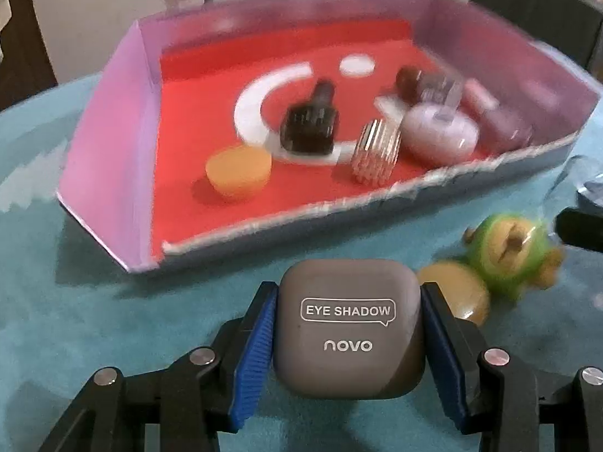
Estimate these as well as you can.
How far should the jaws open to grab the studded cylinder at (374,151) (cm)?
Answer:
2.4
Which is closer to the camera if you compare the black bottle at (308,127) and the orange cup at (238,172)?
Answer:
orange cup
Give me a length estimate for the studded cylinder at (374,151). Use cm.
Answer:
4.3
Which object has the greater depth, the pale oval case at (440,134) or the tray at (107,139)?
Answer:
pale oval case
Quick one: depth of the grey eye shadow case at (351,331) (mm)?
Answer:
99
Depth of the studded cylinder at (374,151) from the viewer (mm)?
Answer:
182
